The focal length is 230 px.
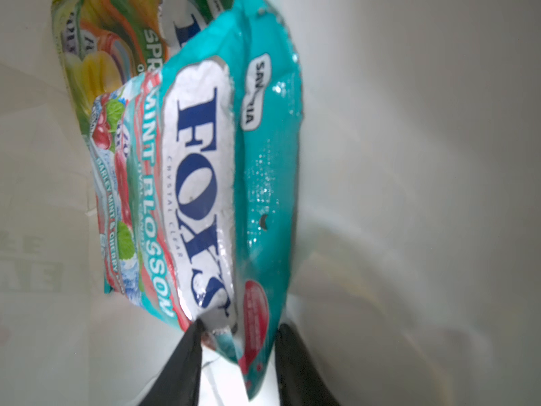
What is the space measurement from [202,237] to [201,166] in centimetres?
2.5

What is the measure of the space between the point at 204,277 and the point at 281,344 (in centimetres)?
3.5

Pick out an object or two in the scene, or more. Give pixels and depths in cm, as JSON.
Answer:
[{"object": "green packet", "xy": [96, 63], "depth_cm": 12.2}]

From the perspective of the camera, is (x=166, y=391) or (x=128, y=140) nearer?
(x=166, y=391)

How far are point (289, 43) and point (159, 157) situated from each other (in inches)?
2.37

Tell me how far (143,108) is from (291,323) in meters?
0.113

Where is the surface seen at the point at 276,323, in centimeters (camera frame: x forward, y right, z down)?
(9.1, 0.1, 4.5)

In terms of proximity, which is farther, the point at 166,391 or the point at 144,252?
the point at 144,252

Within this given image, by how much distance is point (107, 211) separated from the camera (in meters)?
0.122

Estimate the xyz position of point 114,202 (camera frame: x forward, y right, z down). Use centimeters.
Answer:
(11.6, -8.8, 0.0)

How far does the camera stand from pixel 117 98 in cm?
10.7

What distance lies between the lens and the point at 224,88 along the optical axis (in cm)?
7.1

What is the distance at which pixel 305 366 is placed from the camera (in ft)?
0.225

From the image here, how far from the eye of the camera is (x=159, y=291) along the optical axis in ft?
0.318

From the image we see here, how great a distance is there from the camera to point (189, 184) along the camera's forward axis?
0.081m

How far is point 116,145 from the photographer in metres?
0.108

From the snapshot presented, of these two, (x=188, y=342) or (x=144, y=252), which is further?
(x=144, y=252)

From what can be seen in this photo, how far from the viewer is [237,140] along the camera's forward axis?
7.7 cm
